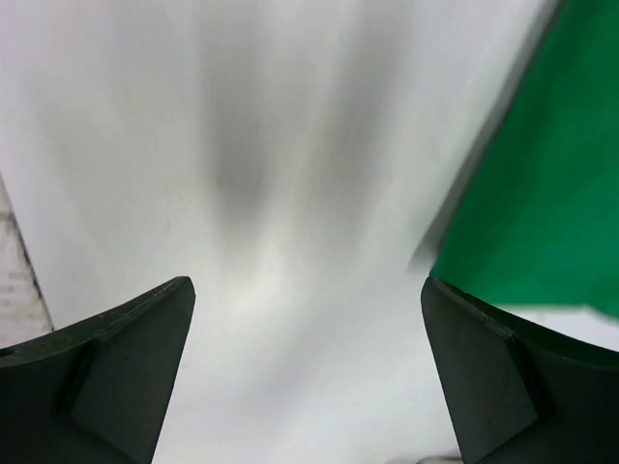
Kindly provide the distance between the spot at pixel x=450, y=346 and the spot at pixel x=181, y=196. I need it in inches. Answer: 5.8
i need the depth for the spot at pixel x=312, y=130
I need it in inches. Answer: 7.0
From where the camera stands, is the spot at pixel x=450, y=346 or the spot at pixel x=181, y=196 closer? Answer: spot at pixel x=450, y=346
